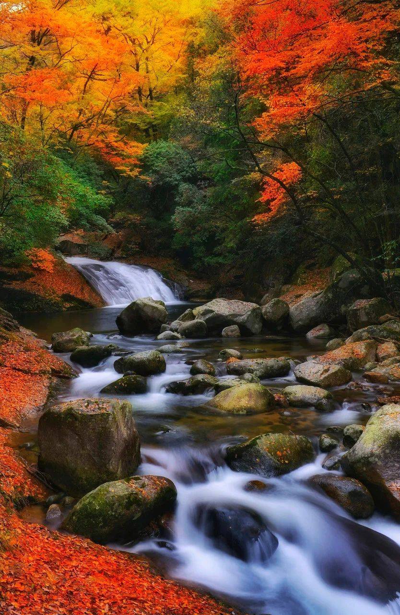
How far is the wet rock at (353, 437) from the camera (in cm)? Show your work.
Edge pixels: (358, 424), (344, 446)
Actual size ≈ 34.6 cm
Apparent size = √((358 - 344)² + (446 - 424)²) = 26 px
Focal length ≈ 410 px
Depth = focal length × actual size / apparent size = 410 × 34.6 / 26 = 545.6 cm
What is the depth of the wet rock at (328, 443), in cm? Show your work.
Edge pixels: (318, 443), (338, 443)
Actual size ≈ 26.6 cm
Apparent size = 338 - 318 = 20 px
Depth = focal length × actual size / apparent size = 410 × 26.6 / 20 = 545.3 cm
